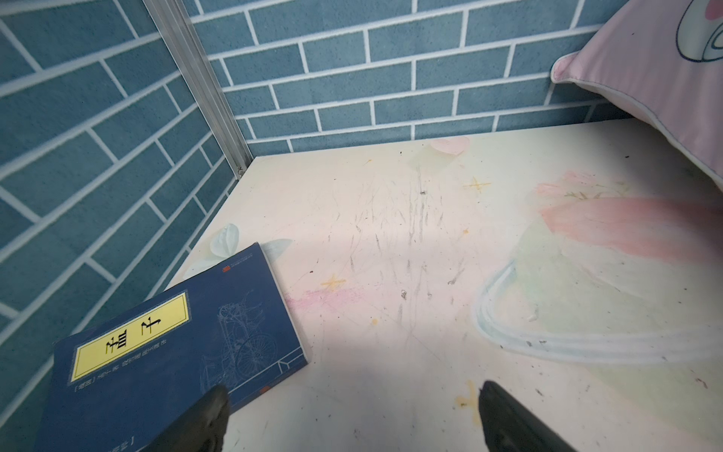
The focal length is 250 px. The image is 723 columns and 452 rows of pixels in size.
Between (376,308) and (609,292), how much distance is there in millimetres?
176

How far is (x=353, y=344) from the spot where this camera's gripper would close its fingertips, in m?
0.104

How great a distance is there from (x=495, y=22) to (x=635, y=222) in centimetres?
26.6

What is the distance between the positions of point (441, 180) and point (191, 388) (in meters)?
0.312

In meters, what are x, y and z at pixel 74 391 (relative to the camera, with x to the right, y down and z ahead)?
(-0.217, 0.113, 0.193)

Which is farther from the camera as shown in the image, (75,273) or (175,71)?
(175,71)

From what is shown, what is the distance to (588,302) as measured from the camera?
18.7 cm

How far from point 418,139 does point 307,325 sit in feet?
1.113

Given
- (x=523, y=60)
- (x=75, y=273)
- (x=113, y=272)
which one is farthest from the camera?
(x=523, y=60)

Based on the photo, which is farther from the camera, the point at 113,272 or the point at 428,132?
the point at 428,132

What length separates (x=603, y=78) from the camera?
288 mm

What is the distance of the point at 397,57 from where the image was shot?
0.354 m

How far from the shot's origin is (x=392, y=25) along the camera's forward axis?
329 mm

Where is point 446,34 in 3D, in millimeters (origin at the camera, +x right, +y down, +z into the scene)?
(117, -245, 330)

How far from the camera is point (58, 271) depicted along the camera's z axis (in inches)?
9.37

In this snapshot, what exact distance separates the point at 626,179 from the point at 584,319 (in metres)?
0.187

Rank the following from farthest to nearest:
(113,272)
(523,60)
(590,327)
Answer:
(523,60) → (113,272) → (590,327)

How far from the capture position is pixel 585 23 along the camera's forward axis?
30.6 centimetres

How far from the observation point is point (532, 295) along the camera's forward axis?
0.648 ft

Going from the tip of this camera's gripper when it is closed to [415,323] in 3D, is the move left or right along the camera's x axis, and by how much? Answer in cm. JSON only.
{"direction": "right", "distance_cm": 4.6}

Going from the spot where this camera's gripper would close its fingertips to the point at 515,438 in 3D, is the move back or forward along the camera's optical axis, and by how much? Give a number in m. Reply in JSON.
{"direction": "back", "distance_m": 0.024}

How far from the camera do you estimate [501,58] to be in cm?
34.2

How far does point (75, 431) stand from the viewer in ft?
0.566

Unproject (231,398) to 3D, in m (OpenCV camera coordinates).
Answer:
(-0.087, 0.106, 0.174)

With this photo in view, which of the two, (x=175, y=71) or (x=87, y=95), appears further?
(x=175, y=71)

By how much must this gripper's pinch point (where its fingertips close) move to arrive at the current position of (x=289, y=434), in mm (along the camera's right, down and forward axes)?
(-43, 70, 66)

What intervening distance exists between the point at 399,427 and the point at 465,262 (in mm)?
134
